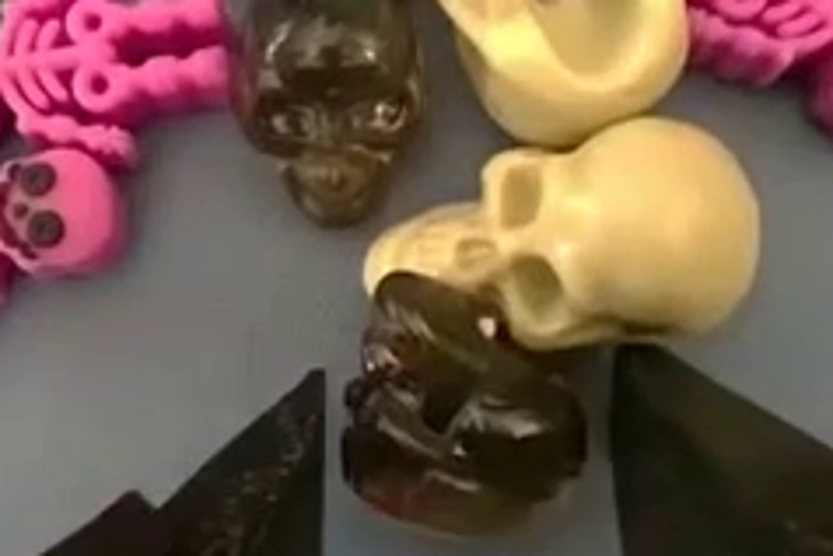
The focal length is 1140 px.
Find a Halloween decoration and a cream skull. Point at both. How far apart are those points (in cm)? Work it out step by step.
Halloween decoration: at (253, 22), depth ≈ 10.3 cm
Cream skull: at (586, 232), depth ≈ 9.4 cm
Gap across the image ≈ 3.4 cm
Depth gap = 10.3 − 9.4 = 0.9 cm
Total distance = √(gap across the image² + depth gap²) = √(3.4² + 0.9²) = 3.5 cm
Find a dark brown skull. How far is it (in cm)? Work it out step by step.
Pixel: (456, 438)
Edge pixels: (354, 381), (586, 450)
Span in pixels = √((586 − 354)² + (450 − 381)²) = 242 px
True span ≈ 2.1 cm
Depth = focal length × true span / span in pixels = 1140 × 2.1 / 242 = 9.9 cm
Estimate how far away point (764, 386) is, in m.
0.107
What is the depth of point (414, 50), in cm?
10.2
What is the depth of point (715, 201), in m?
0.096
